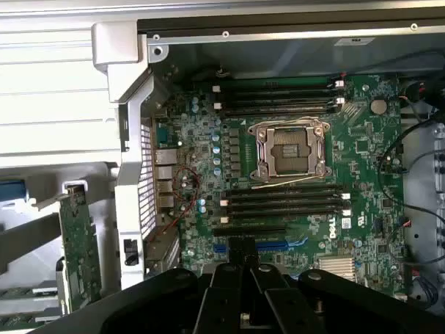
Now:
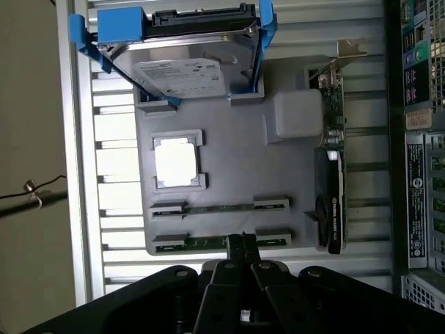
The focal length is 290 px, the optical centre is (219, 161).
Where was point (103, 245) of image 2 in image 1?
out of view
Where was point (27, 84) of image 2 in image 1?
out of view
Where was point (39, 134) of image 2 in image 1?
out of view
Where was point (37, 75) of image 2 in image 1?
out of view
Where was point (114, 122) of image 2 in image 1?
out of view
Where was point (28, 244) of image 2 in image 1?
out of view
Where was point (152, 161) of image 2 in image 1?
out of view
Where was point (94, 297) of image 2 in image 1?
out of view
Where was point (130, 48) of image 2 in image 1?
out of view
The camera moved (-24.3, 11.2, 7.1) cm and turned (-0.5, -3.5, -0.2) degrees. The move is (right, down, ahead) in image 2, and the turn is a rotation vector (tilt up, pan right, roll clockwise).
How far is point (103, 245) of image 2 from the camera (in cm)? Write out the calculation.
In image 1: out of view, so can't triangulate
Depth by eye ≈ 33.6 cm
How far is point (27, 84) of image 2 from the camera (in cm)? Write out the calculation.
In image 1: out of view, so can't triangulate
Depth by eye ≈ 115.3 cm
